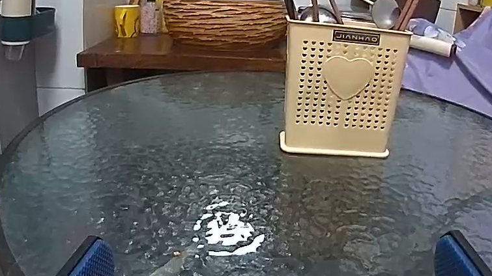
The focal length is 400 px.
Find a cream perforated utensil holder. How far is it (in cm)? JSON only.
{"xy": [342, 69], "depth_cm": 44.0}
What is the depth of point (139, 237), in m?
0.298
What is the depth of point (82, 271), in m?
0.090
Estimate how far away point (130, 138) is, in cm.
48.0
